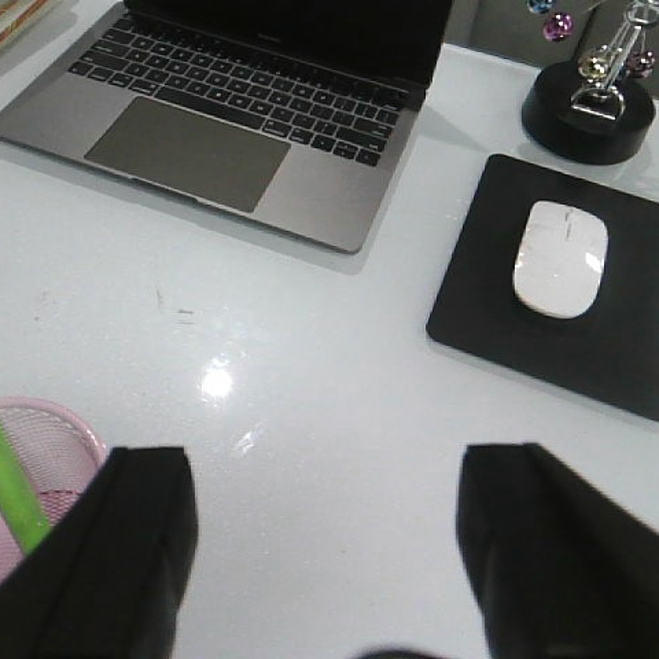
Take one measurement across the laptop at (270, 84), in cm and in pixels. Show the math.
Actual span ≈ 29.6 cm
Edge pixels: (94, 26), (409, 130)
Span in the image = √((409 − 94)² + (130 − 26)²) = 332 px
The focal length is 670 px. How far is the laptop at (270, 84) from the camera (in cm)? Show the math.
Depth = focal length × actual span / span in the image = 670 × 29.6 / 332 = 59.7 cm
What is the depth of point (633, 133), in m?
0.554
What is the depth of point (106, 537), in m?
0.086
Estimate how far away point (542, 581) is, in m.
0.082
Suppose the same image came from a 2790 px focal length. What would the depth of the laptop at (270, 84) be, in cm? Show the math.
Depth = focal length × actual span / span in the image = 2790 × 29.6 / 332 = 248.7 cm
